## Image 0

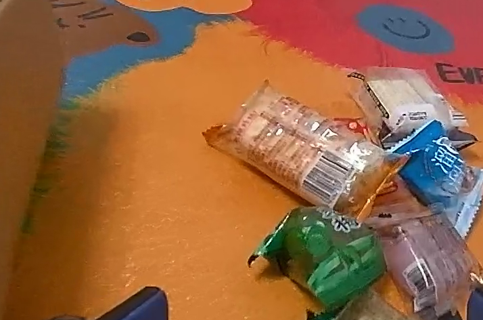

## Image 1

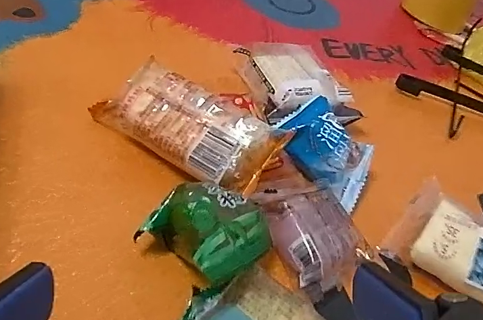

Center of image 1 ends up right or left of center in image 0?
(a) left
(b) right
(b) right
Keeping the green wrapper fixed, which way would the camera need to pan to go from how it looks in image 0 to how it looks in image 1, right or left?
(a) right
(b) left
(a) right
